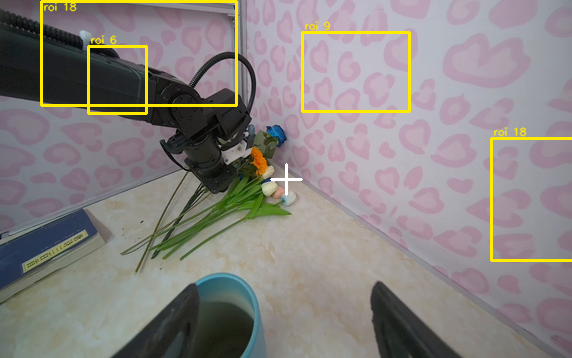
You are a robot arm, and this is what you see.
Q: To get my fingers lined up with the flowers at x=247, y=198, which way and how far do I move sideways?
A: left: 9.2 centimeters
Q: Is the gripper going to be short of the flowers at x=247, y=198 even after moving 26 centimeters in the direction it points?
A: yes
